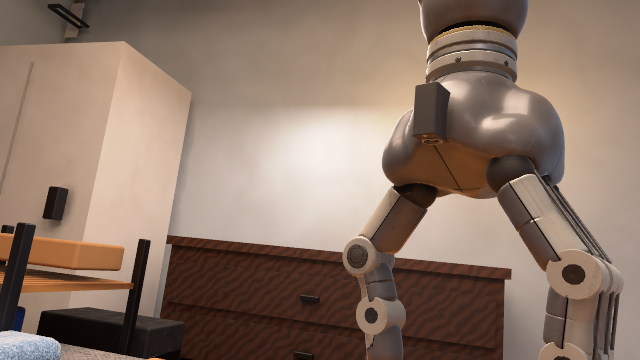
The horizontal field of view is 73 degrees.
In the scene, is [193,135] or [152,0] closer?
[193,135]

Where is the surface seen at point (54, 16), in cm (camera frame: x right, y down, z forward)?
(-187.3, -115.3, 306.7)

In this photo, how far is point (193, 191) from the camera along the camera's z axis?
2633 mm

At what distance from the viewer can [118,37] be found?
3.044 m

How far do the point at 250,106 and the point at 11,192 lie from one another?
4.293 ft

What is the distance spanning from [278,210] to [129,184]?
0.793 metres

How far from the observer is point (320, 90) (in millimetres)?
2567

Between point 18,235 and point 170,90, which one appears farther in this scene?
point 170,90

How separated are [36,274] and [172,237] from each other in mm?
694

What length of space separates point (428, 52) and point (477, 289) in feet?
5.010

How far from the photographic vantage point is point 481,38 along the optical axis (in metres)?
0.275

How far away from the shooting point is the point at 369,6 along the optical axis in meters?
2.607

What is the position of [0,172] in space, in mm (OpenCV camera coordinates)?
(-1580, -37, 2151)

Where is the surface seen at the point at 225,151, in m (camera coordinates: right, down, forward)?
(-0.573, -0.173, 2.638)

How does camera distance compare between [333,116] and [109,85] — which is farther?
[333,116]

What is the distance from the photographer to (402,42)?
250.4cm

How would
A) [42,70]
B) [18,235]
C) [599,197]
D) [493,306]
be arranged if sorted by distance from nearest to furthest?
[18,235] → [493,306] → [599,197] → [42,70]

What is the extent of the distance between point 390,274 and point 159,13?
10.402ft

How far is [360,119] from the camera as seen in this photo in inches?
97.09

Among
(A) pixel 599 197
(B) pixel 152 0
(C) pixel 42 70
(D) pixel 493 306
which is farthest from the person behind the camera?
(B) pixel 152 0

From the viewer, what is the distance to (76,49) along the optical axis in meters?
2.201

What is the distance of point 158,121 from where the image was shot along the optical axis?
2423 mm

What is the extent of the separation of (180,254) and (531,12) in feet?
7.240
